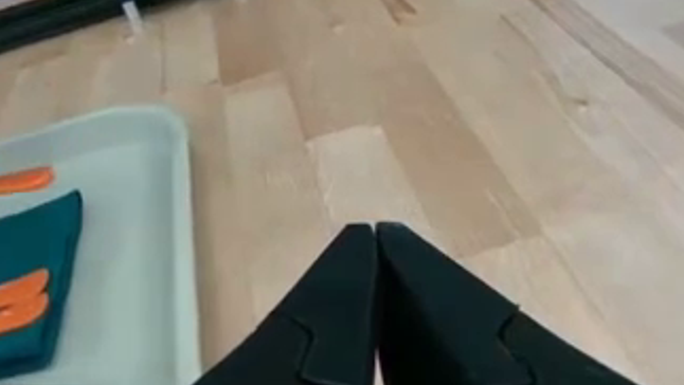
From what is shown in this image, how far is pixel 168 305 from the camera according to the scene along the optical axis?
34.2 cm

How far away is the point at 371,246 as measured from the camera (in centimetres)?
9.7

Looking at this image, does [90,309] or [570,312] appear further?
[90,309]

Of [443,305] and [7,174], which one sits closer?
[443,305]

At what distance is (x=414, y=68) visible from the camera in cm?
47.2

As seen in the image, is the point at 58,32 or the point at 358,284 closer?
the point at 358,284

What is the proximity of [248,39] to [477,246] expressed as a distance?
307mm

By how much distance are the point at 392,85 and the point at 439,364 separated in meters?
0.402

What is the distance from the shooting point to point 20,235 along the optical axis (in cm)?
40.0

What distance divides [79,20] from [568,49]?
0.473 m

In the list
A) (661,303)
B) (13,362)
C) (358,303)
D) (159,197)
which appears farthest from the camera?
(159,197)

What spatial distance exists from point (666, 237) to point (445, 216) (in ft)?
0.328

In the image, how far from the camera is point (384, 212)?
0.369 meters

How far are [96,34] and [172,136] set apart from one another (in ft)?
0.897

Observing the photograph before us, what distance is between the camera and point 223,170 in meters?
0.428

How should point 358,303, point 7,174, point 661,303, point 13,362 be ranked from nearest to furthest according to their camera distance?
point 358,303 < point 661,303 < point 13,362 < point 7,174

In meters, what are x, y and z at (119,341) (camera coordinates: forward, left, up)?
(0.331, 0.108, -0.072)

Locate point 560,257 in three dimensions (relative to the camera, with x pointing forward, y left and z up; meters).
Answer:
(0.323, -0.098, -0.029)

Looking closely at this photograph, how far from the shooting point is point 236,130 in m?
0.460

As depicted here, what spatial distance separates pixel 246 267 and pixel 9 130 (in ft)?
0.967

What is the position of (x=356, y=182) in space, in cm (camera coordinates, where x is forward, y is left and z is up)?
(39.2, -0.8, 0.6)

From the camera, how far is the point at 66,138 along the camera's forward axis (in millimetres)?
471

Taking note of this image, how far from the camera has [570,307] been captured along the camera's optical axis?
11.84 inches
